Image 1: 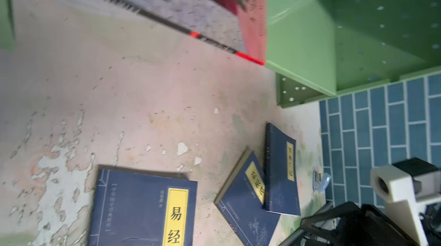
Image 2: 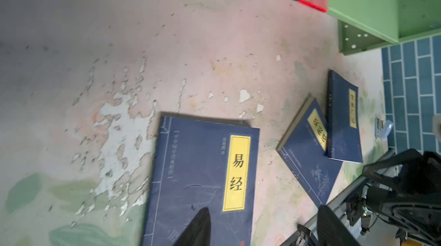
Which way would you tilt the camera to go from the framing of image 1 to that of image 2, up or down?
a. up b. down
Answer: b.
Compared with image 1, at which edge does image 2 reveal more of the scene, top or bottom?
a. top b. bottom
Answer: b.
